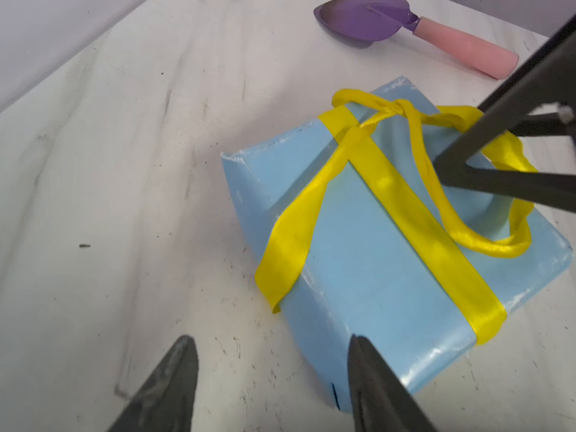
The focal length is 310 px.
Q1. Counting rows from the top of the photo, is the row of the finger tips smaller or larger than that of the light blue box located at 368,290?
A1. Larger

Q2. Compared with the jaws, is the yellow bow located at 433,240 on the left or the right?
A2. Right

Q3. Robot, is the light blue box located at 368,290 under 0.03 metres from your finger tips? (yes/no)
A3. No

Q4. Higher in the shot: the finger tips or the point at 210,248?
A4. The point at 210,248

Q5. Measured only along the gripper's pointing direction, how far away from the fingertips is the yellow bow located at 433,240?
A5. About 60 millimetres

